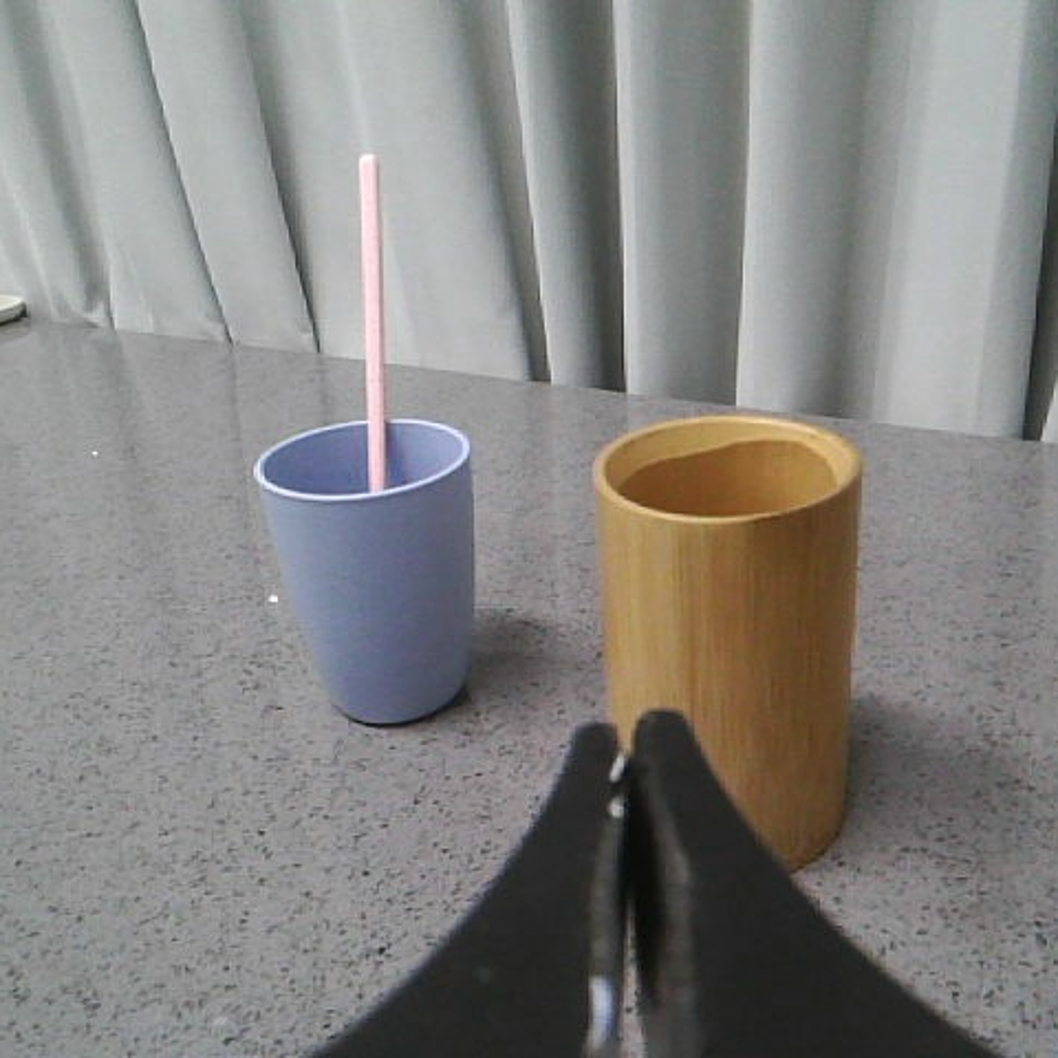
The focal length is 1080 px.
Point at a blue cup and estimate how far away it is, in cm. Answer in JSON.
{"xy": [378, 563], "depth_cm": 38.4}
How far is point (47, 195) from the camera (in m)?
0.95
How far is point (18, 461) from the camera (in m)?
0.70
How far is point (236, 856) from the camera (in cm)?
36.5
